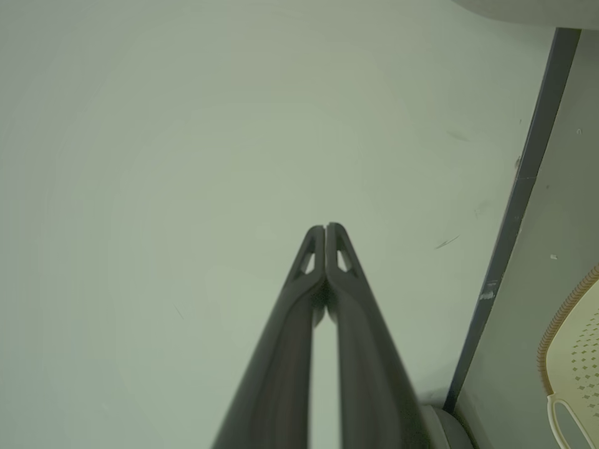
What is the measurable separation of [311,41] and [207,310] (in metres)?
0.50

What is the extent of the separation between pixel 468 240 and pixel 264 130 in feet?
1.45

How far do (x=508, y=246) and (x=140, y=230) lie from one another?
0.71 meters

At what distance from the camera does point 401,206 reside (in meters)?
0.57

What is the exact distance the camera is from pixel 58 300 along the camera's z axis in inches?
21.91

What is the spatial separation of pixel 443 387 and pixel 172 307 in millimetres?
659

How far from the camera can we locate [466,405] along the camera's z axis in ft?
2.54

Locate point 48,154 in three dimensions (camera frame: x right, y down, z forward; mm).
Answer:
(-388, -107, 492)

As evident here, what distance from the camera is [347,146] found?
0.53m

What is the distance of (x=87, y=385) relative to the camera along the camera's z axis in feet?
2.01

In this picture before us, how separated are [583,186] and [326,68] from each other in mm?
446

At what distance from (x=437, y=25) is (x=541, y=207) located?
0.37 m

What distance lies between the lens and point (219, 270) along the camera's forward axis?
57.8 cm

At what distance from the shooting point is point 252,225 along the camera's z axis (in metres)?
0.56

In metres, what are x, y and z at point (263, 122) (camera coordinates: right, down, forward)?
(-0.056, -0.162, 0.509)

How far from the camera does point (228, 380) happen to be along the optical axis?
65.2 centimetres

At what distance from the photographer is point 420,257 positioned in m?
0.60

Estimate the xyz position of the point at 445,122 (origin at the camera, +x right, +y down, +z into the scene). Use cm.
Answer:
(25.1, -17.4, 52.9)
